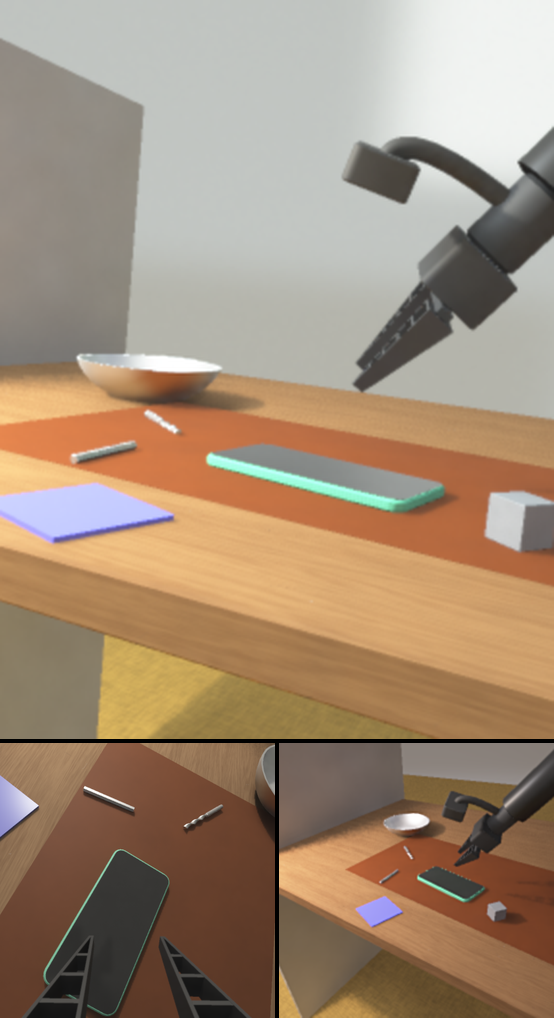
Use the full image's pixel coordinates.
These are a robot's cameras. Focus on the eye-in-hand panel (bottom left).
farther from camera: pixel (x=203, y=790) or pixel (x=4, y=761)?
Between pixel (x=4, y=761) and pixel (x=203, y=790), the one that lies farther from the camera is pixel (x=203, y=790).

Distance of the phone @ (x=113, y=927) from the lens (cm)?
The depth of the phone @ (x=113, y=927) is 18.5cm.

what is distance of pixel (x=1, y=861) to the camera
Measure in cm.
Pixel (x=1, y=861) lies at roughly 16.9cm from the camera.

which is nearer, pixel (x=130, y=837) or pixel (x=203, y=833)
Of pixel (x=203, y=833) and pixel (x=130, y=837), the one nearer the lens is pixel (x=130, y=837).

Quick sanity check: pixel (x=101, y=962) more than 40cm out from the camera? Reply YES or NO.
NO

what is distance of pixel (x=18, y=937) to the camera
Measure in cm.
Along the camera's viewing axis, pixel (x=18, y=937) is 15.6cm out.

